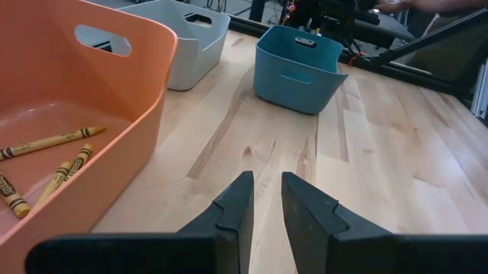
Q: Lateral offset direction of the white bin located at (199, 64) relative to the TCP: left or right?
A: That's left.
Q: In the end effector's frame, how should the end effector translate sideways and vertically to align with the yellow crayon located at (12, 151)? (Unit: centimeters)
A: To line the gripper up with the yellow crayon located at (12, 151) in its own frame, it should move 21.6 centimeters left and 2.8 centimeters down.
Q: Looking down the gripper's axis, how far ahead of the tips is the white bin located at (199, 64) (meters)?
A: 0.297 meters in the pointing direction.
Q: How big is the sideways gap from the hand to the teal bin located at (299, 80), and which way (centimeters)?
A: That's 6.6 centimeters right.
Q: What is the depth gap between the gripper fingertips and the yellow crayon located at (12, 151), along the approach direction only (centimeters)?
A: About 10.1 centimeters, forward only.
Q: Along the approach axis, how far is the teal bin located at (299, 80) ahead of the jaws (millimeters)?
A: 271 millimeters forward.
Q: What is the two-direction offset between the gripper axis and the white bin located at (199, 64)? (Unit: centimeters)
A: The alignment correction needed for the white bin located at (199, 64) in the end effector's frame is 8.3 centimeters left and 3.5 centimeters up.
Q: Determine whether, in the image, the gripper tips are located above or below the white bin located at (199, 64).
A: In the image, the gripper tips are below the white bin located at (199, 64).
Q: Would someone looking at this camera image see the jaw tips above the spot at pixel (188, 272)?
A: Yes.
